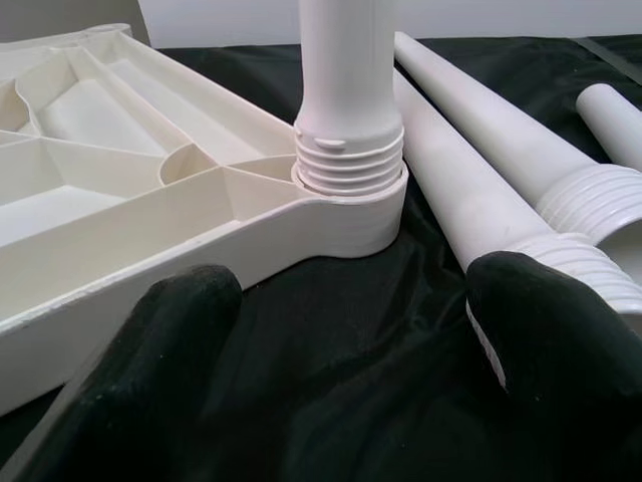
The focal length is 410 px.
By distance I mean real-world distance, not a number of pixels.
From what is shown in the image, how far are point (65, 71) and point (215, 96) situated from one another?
20.5cm

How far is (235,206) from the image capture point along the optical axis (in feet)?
0.638

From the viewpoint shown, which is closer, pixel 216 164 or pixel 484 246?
pixel 484 246

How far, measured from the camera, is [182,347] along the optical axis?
0.220 feet

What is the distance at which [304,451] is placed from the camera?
0.373 feet

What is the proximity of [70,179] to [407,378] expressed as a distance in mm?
217

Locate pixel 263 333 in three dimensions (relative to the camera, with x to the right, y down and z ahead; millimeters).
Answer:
(-21, 36, 148)

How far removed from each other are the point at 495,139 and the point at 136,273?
0.170 meters

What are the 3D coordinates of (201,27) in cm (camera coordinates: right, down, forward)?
(-14.3, -25.0, 48.1)

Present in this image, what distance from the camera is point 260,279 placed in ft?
0.550

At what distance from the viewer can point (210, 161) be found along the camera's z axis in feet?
0.663

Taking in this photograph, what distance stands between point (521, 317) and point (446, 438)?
58mm

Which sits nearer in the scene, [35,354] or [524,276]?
[524,276]

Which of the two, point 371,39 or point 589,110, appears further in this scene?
point 589,110

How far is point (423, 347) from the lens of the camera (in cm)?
13.9

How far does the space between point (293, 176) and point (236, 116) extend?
0.106 metres

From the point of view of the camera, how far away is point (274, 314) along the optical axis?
0.155m

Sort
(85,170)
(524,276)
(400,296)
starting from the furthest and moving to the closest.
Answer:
1. (85,170)
2. (400,296)
3. (524,276)

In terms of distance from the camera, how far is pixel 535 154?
6.84 inches

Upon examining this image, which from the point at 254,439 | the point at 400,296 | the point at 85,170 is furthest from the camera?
the point at 85,170

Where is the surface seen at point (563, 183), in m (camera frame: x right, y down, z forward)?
(0.092, -0.020, 0.152)

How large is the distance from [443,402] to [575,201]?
0.273 ft

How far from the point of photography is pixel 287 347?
0.142 metres
